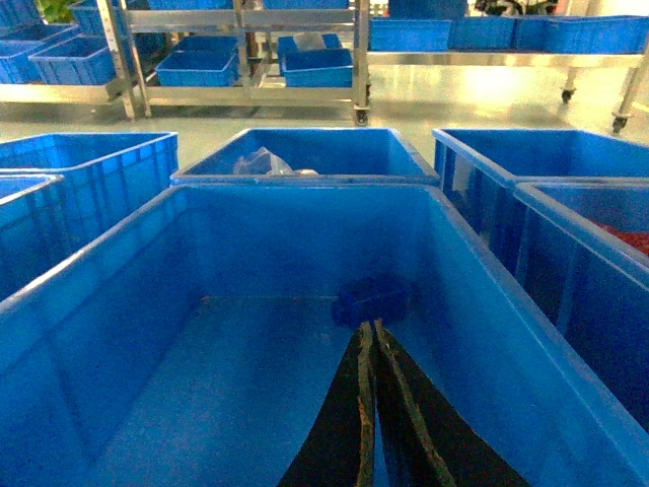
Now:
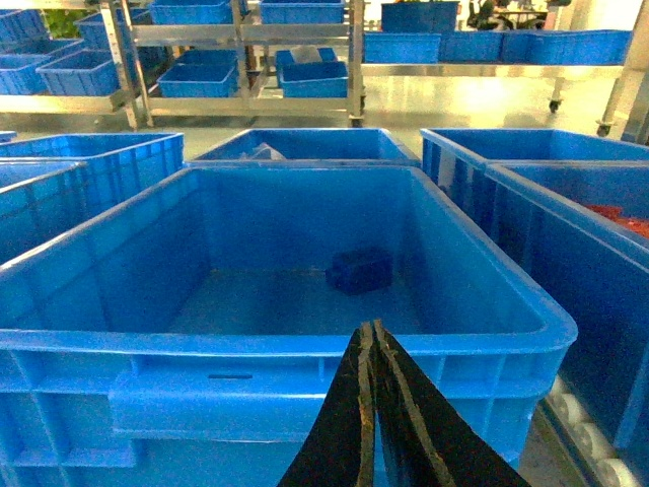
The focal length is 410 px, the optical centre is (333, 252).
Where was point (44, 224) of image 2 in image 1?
[9, 255]
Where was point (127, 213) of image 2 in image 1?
[94, 258]
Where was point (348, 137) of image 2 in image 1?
[355, 138]
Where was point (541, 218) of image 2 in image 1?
[587, 260]
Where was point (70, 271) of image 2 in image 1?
[11, 351]
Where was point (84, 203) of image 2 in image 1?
[62, 221]
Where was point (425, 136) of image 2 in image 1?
[438, 138]
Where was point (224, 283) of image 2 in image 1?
[217, 315]
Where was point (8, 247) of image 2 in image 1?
out of view
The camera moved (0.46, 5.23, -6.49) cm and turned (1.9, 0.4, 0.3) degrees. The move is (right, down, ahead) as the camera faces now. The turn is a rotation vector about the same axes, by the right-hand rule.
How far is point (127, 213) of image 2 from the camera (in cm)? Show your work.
Same point in image 1: (94, 258)
Lens distortion: small
Without the rotation = (94, 258) rotated by (-1.9, -0.4, -0.3) degrees = (90, 273)
Shift in y = 273 - 213 = 60 px
Pixels from centre = 273 - 252 = 21 px
Depth = (focal length * move down - pixels from centre * move ahead) / shift = (410 * 5.23 - 21 * (-6.49)) / 60 = (2144.3 - (-136.29)) / 60 = 2280.59 / 60 = 38.0 cm
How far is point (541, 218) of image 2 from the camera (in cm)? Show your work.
Same point in image 1: (587, 260)
Lens distortion: small
Without the rotation = (587, 260) rotated by (-1.9, -0.4, -0.3) degrees = (583, 272)
Shift in y = 272 - 218 = 54 px
Pixels from centre = 272 - 252 = 20 px
Depth = (focal length * move down - pixels from centre * move ahead) / shift = (410 * 5.23 - 20 * (-6.49)) / 54 = (2144.3 - (-129.8)) / 54 = 2274.1 / 54 = 42.1 cm
